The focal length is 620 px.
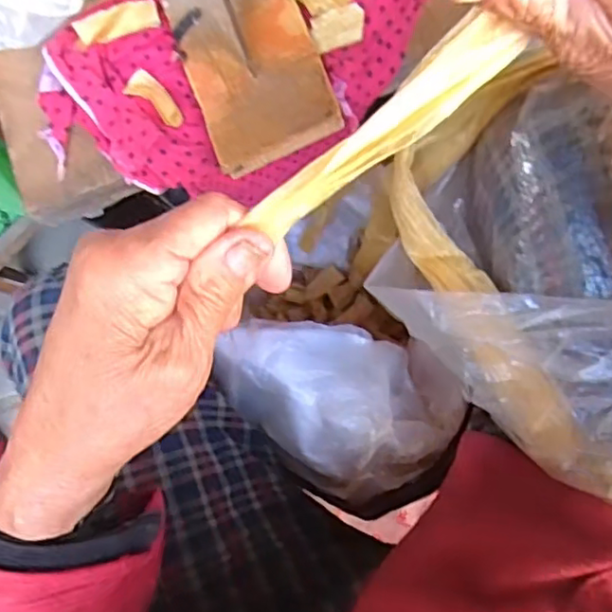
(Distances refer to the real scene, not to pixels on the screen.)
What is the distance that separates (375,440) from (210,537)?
0.124m

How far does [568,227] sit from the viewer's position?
1.107 feet

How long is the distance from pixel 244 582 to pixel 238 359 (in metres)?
0.143

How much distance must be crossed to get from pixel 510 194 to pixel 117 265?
0.242 metres

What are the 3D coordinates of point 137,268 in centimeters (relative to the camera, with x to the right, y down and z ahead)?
(-5.4, -1.2, 20.2)

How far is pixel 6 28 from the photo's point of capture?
422mm

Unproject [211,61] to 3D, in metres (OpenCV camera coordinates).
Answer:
(-0.058, -0.150, 0.384)

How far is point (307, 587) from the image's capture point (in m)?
0.407

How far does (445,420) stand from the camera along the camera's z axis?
0.444 m

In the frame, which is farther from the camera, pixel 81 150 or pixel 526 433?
pixel 81 150

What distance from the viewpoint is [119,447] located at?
0.211 metres

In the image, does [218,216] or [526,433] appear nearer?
[218,216]

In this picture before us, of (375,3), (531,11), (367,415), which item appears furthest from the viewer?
(367,415)

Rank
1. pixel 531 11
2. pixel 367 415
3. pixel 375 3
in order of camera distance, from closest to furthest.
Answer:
pixel 531 11, pixel 375 3, pixel 367 415

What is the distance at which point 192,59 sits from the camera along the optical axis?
38.5cm

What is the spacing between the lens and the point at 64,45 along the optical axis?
39.8cm

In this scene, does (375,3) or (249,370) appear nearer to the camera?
(375,3)

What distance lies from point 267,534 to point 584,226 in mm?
273

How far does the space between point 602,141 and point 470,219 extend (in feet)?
0.303

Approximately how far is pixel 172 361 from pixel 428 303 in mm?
202

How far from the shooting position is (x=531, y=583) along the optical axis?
14.14 inches

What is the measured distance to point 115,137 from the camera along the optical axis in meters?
0.394

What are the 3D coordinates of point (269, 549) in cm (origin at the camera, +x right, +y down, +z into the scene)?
(-2.4, 16.1, 40.8)
